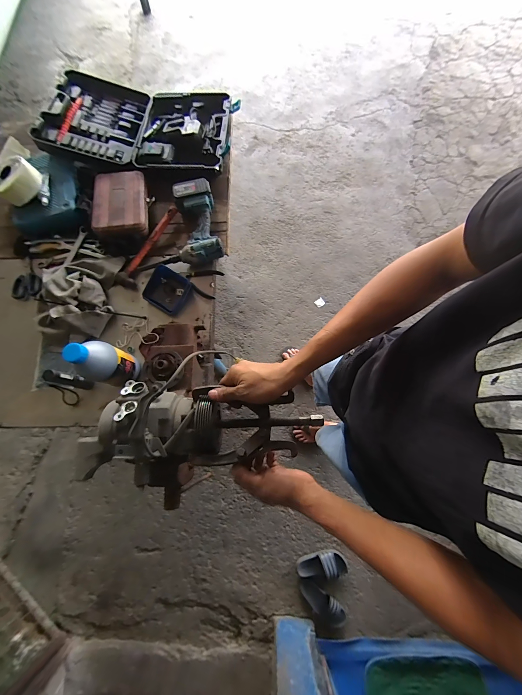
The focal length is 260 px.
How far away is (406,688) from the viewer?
1.095 metres

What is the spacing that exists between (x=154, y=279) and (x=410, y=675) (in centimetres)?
185.1

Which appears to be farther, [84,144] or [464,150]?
[464,150]

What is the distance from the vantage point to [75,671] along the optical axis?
3.696 ft

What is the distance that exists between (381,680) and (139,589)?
1.102 m

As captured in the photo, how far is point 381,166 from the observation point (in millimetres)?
1676

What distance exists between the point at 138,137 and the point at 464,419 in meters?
1.151

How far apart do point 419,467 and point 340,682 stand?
1464 mm

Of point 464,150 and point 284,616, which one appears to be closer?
point 284,616

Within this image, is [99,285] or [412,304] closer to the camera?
[412,304]

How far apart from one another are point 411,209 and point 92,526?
8.056ft

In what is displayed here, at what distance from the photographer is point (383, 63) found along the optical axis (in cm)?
179.4

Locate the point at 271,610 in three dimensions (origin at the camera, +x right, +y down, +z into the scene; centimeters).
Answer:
(4.6, 118.4, 118.9)

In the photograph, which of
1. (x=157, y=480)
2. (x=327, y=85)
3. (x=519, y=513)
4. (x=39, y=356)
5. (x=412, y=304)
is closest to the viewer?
(x=519, y=513)

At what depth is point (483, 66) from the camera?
1.753 meters

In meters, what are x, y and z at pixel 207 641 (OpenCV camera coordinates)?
(-0.241, 1.312, 1.181)

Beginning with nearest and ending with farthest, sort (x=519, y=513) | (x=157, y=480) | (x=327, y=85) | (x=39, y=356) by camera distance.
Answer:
(x=519, y=513) → (x=157, y=480) → (x=39, y=356) → (x=327, y=85)

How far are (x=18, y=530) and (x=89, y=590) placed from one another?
17.33 inches

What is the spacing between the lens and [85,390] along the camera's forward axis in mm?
720

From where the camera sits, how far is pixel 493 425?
0.698 ft

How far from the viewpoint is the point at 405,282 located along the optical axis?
0.343 m

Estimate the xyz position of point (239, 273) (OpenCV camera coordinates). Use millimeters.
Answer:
(-130, -441, 1585)

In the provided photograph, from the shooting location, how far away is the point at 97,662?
1.152 meters
